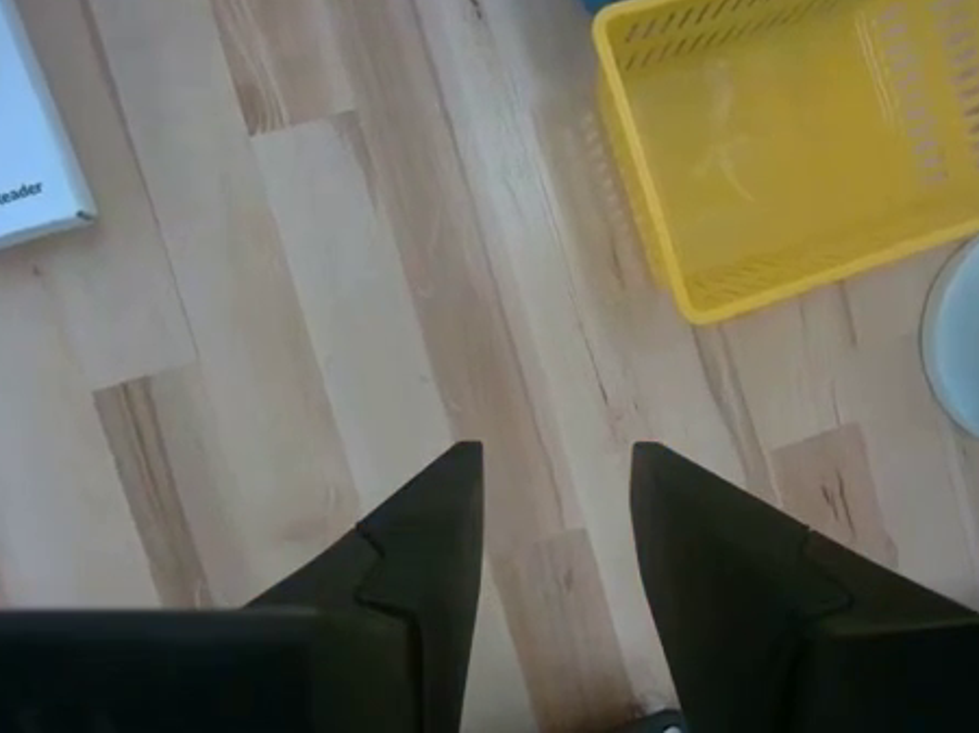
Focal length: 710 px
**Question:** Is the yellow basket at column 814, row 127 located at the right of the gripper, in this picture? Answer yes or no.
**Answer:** Yes.

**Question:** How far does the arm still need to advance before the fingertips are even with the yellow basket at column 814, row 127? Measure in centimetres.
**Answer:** 22.7

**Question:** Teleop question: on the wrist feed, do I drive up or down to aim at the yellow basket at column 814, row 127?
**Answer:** up

